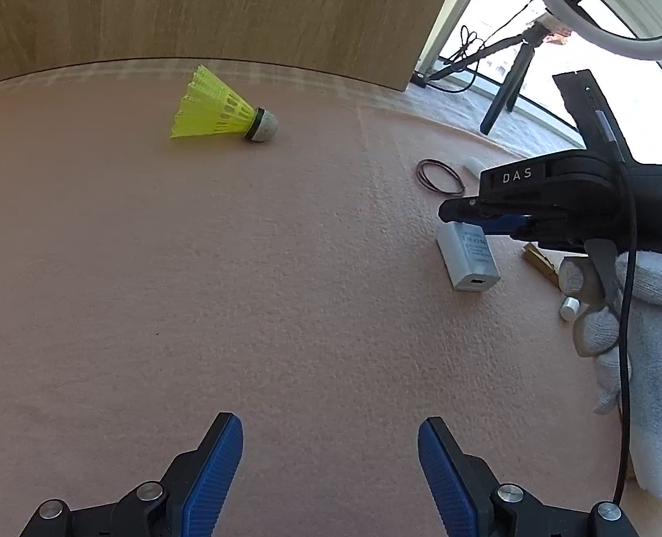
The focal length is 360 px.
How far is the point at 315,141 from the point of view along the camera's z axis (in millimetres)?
301

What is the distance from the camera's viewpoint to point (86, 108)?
0.850 feet

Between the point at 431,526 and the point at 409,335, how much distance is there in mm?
116

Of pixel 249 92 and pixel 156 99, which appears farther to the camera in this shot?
pixel 249 92

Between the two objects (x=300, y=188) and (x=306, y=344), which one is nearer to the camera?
(x=306, y=344)

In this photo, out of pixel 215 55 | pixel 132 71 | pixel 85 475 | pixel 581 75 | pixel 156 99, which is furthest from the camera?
pixel 215 55

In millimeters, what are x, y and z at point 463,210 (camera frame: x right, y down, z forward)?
(95, -44, 246)

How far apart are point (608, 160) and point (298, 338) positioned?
0.195 metres

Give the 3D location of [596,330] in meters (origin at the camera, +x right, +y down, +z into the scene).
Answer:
(0.138, 0.026, 0.148)

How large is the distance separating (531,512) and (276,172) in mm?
257

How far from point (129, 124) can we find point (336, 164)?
0.181 meters

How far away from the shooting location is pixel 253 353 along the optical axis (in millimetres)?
182

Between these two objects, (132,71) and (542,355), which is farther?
(132,71)

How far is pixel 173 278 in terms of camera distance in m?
0.192

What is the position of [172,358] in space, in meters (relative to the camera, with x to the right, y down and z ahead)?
(-0.081, 0.044, 0.167)

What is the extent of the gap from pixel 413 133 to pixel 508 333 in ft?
0.755

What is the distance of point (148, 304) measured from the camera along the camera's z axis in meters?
0.179

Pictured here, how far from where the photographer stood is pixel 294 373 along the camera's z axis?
0.182 metres

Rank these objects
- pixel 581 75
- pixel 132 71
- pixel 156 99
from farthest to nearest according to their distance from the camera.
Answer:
pixel 132 71 > pixel 156 99 > pixel 581 75

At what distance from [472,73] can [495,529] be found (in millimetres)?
668

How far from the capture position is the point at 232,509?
0.134m

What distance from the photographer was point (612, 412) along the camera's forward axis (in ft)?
0.787

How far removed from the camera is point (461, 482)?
2.90 inches
